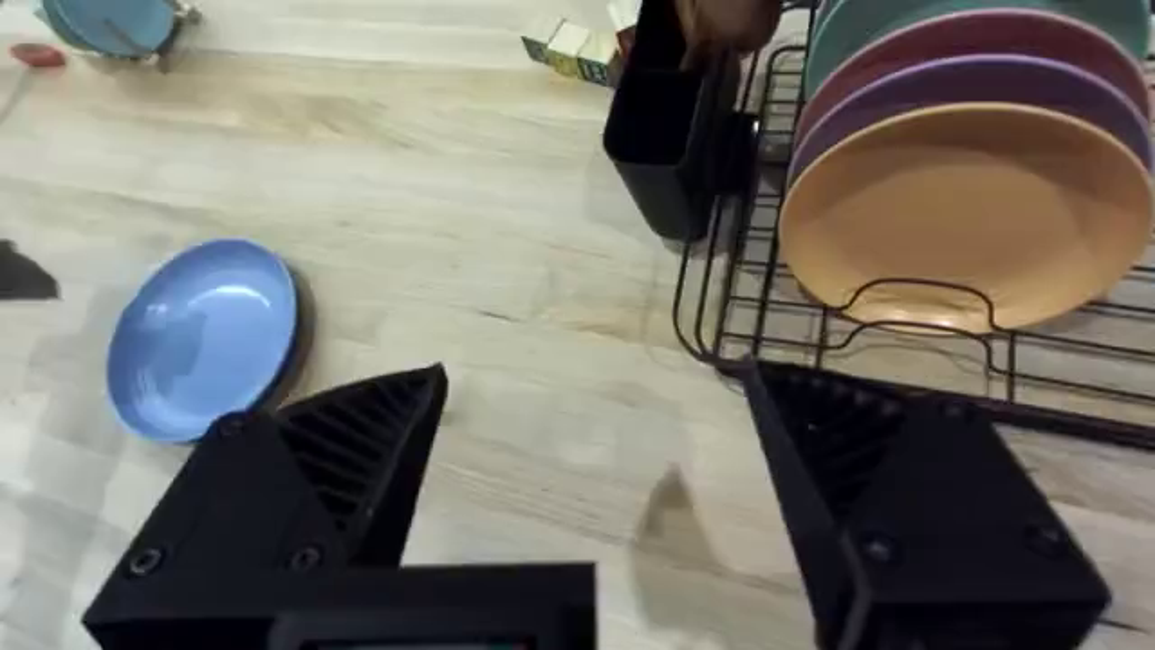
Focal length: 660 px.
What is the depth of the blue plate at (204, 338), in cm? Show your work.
Physical span ≈ 18.2 cm
Edge pixels: (107, 388), (297, 288)
Span in pixels = √((297 - 107)² + (388 - 288)²) = 215 px
Distance from the camera = focal length × physical span / span in pixels = 660 × 18.2 / 215 = 55.9 cm
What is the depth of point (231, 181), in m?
0.631
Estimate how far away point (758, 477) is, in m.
0.424
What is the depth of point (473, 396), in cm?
49.2
